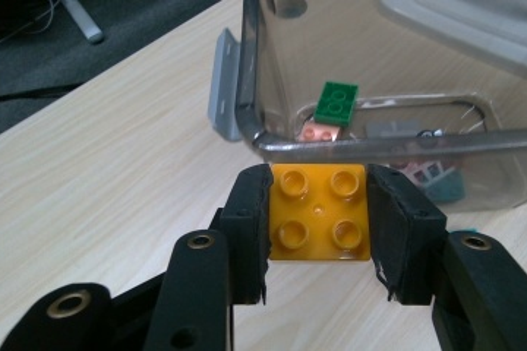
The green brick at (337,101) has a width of 3.2 cm.
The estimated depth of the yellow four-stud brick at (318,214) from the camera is 10.6 cm.
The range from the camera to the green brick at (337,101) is 29.2 cm.
